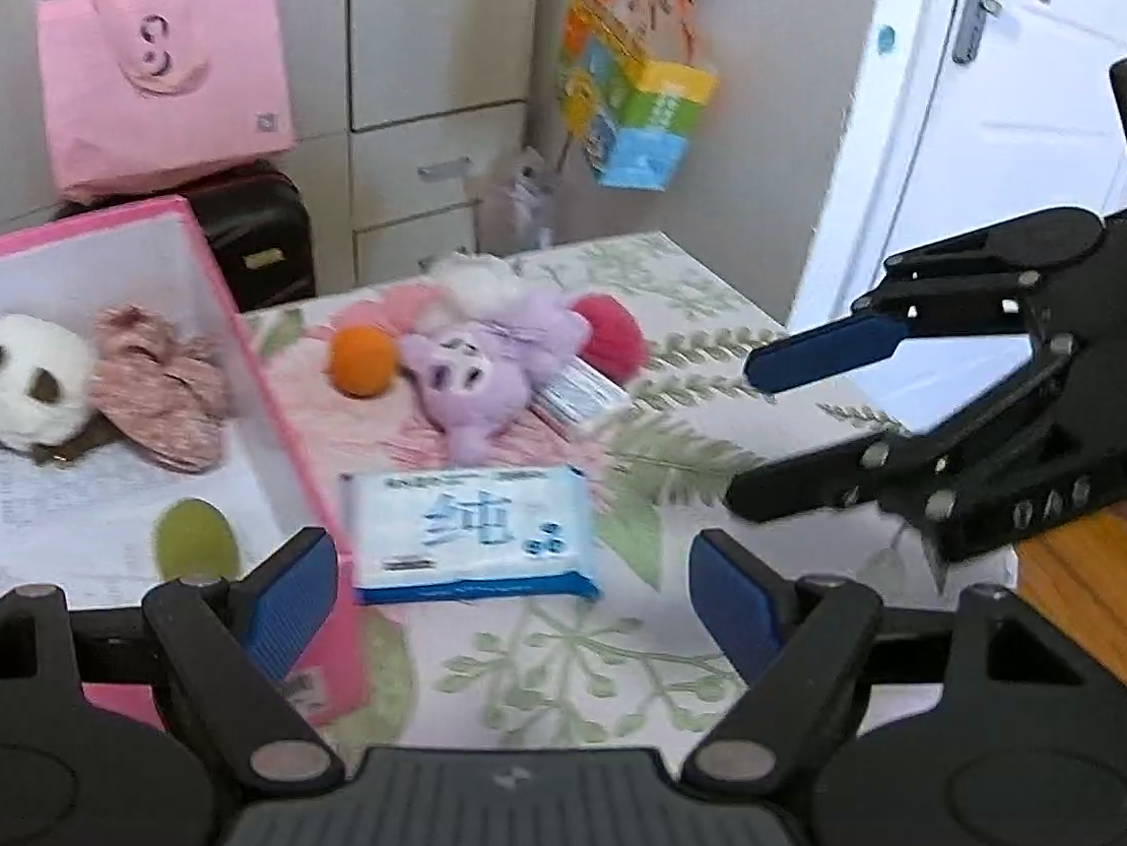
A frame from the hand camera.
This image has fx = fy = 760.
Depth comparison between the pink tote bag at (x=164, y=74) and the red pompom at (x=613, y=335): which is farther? the pink tote bag
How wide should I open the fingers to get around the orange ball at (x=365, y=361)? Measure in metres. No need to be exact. About 0.04m, judging by the image.
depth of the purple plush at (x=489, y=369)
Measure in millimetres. The depth is 422mm.
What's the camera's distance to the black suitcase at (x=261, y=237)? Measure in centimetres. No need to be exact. It's roughly 91cm from the lens.
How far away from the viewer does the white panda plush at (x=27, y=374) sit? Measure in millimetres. Its depth is about 348mm.
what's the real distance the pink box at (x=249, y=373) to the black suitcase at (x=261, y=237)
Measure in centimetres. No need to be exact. My estimate is 66cm.
